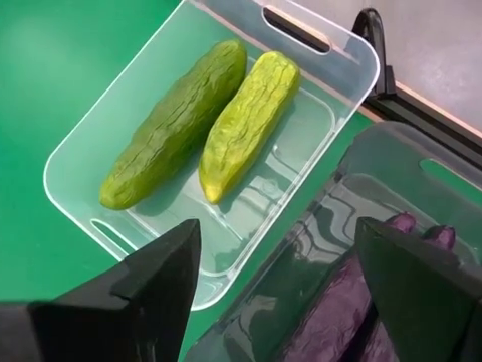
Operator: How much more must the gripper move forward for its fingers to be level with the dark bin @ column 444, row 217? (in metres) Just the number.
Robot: 0.109
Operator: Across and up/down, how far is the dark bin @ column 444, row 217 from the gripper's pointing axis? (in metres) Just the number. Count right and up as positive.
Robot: (+0.132, -0.050)
